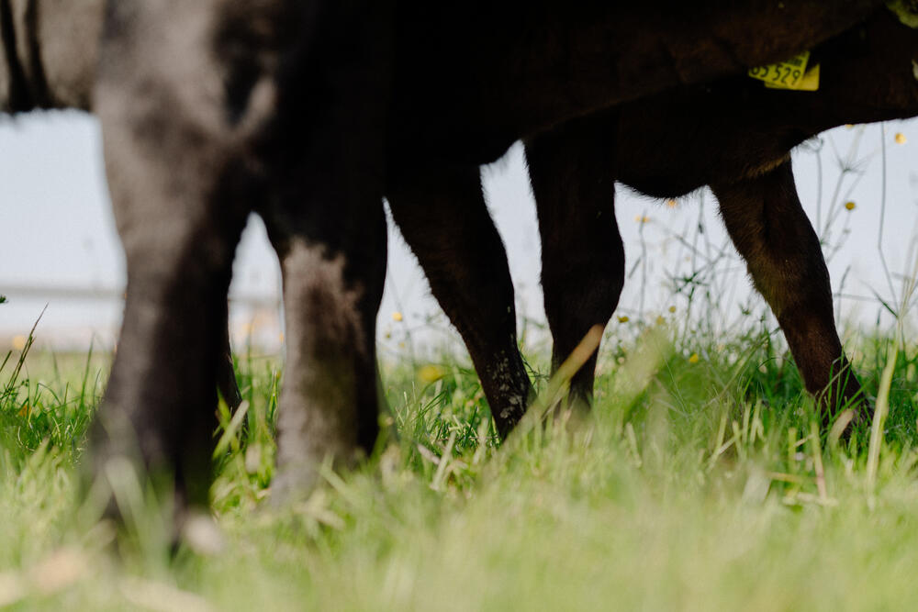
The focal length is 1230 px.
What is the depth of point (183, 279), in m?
0.906
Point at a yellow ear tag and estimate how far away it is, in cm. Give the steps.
Location: (786, 73)
Edges: (749, 75), (817, 72)
Size in the image = √((817 − 749)² + (75 − 72)²) = 68 px
Actual size ≈ 6.5 cm
Depth = focal length × actual size ÷ size in the image = 1230 × 6.5 ÷ 68 = 117.6 cm
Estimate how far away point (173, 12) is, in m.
0.913
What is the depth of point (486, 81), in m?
1.145
